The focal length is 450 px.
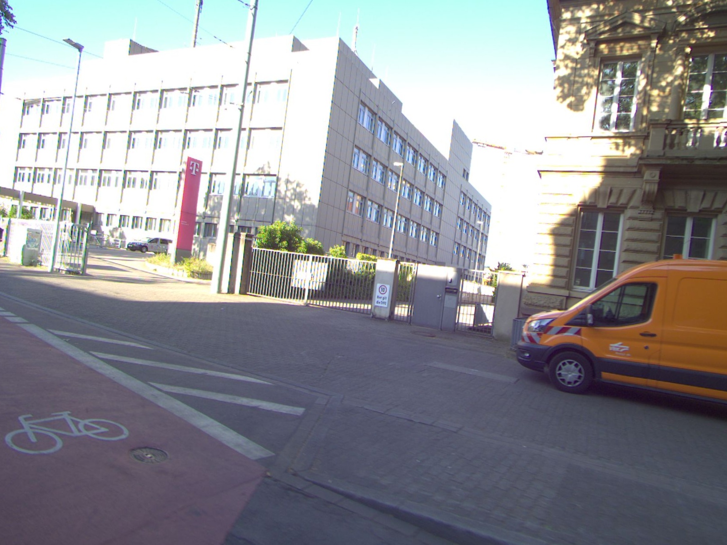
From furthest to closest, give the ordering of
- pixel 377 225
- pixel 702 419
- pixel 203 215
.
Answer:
pixel 377 225
pixel 203 215
pixel 702 419

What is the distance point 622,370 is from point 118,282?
18128 mm

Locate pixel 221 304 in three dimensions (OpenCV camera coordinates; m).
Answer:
(-4.61, 1.00, 14.94)

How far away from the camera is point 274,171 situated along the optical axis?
1806 inches

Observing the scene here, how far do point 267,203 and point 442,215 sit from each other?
121 feet

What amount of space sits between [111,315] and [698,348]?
11.2m

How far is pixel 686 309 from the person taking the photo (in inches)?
262

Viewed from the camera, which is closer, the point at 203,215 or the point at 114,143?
the point at 203,215

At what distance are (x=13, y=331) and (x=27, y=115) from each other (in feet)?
255

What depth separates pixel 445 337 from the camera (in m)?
12.8

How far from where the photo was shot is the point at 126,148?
186 feet

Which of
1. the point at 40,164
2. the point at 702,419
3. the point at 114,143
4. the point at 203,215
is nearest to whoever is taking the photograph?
the point at 702,419

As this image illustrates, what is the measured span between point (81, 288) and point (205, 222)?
119ft

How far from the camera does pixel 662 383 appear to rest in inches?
266

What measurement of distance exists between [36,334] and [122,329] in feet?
5.38

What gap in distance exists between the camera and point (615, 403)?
707 centimetres

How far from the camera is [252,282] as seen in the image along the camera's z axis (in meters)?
19.5

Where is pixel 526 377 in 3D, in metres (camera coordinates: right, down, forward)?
(3.13, 1.93, 8.35)

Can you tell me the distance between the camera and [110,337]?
8.00 meters

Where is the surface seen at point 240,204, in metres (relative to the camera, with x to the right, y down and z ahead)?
(-12.75, -6.76, 47.74)

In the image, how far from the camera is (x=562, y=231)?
12497mm

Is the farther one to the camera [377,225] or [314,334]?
[377,225]

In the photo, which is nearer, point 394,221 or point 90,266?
point 90,266
